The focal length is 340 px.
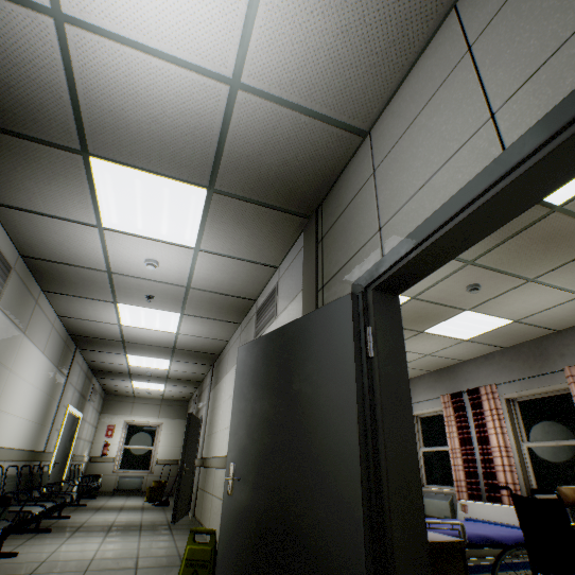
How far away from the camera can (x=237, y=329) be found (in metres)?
6.16

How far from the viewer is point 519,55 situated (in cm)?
140

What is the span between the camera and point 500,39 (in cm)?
152

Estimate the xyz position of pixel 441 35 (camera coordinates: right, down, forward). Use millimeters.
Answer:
(849, -1379, 1946)

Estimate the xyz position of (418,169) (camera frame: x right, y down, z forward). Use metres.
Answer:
(0.71, -0.64, 1.88)

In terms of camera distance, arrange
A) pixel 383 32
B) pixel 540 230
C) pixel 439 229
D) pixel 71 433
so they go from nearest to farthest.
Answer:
pixel 439 229
pixel 383 32
pixel 540 230
pixel 71 433

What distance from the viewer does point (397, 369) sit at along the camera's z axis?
188 centimetres

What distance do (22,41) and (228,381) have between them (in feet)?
16.5

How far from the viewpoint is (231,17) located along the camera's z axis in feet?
6.43

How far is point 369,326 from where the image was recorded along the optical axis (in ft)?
6.59

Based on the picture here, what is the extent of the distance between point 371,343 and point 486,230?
80cm

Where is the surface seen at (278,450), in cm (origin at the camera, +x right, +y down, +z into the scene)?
(-6, 108, 218)

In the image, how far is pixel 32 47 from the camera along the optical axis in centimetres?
213

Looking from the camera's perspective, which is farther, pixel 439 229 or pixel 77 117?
pixel 77 117

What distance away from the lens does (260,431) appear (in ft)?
7.92

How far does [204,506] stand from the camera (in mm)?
5912

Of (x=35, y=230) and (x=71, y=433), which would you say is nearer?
(x=35, y=230)

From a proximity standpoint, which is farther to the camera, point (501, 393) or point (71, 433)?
point (71, 433)

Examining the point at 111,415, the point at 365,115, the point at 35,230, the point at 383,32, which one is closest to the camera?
the point at 383,32

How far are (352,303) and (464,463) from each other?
6.54m

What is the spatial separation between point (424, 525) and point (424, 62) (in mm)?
2496

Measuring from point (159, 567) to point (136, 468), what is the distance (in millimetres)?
9715

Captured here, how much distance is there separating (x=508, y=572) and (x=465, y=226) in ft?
9.36
